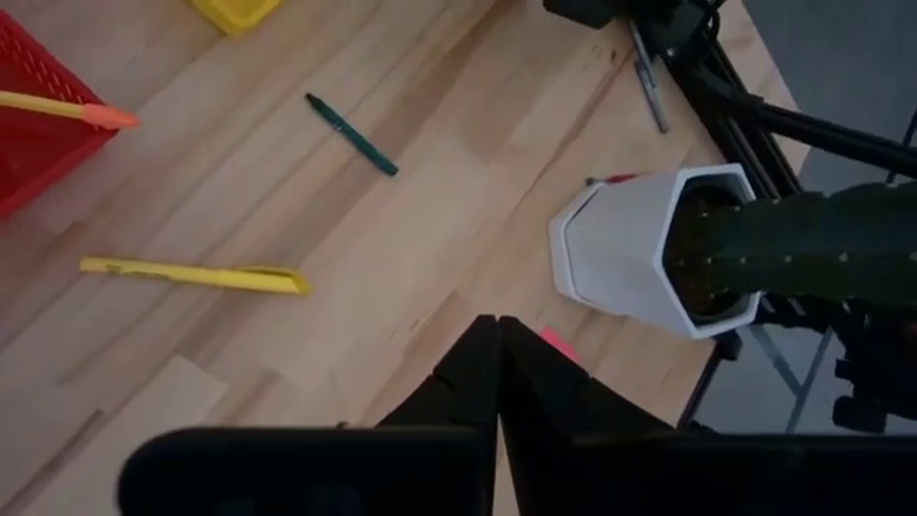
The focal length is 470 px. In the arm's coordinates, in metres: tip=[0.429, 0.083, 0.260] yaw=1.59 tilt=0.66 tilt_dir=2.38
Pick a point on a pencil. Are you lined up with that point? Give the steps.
Pencil: at (65, 106)
Where the gripper would land, going straight down: (303, 320)
Offset right in the picture ~ -0.132 m
Offset up in the picture ~ 0.111 m
Picture right, in the arm's axes = (cos(yaw), sin(yaw)) = (cos(1.59), sin(1.59)) = (-0.019, 1.000)
Picture up, in the arm's axes = (-sin(yaw), cos(yaw)) = (-1.000, -0.019)
Move = offset right * picture right + offset up * picture up = -0.132 * (-0.019, 1.000) + 0.111 * (-1.000, -0.019) = (-0.108, -0.134) m
Goal = tip + move = (0.429, 0.083) + (-0.108, -0.134) = (0.321, -0.051) m
Distance to move = sqrt((-0.108)**2 + (-0.134)**2) = 0.172 m
Lined up (within 0.02 m)? 0.172 >= 0.02, so no
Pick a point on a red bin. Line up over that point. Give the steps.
Red bin: at (35, 136)
Where the gripper would land, going straight down: (303, 320)
Offset right in the picture ~ -0.157 m
Offset up in the picture ~ 0.108 m
Picture right, in the arm's axes = (cos(yaw), sin(yaw)) = (cos(1.59), sin(1.59)) = (-0.019, 1.000)
Picture up, in the arm's axes = (-sin(yaw), cos(yaw)) = (-1.000, -0.019)
Move = offset right * picture right + offset up * picture up = -0.157 * (-0.019, 1.000) + 0.108 * (-1.000, -0.019) = (-0.105, -0.159) m
Goal = tip + move = (0.429, 0.083) + (-0.105, -0.159) = (0.324, -0.076) m
Distance to move = sqrt((-0.105)**2 + (-0.159)**2) = 0.191 m
Lined up already (within 0.02 m)? 0.191 >= 0.02, so no
